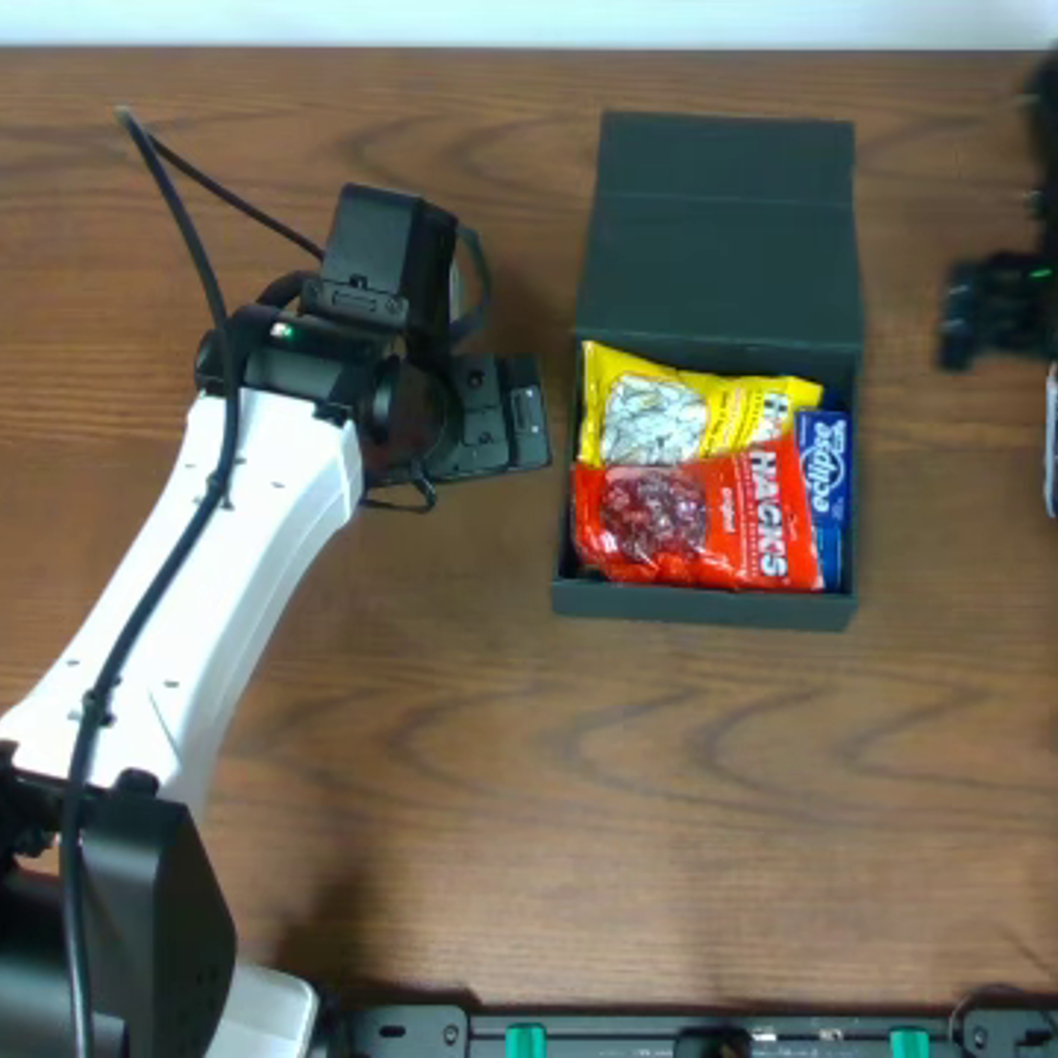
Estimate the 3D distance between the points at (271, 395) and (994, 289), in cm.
42.0
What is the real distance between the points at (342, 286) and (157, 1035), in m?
0.329
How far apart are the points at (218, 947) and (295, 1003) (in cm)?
20.5
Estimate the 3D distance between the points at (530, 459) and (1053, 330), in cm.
29.6
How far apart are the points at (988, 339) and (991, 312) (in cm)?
1.7
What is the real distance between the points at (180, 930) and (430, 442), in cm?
30.7
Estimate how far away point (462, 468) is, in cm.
73.3
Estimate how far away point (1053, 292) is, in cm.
71.0
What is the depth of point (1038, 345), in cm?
75.4
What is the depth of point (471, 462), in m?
0.733
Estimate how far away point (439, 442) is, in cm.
70.0
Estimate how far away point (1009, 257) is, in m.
0.770
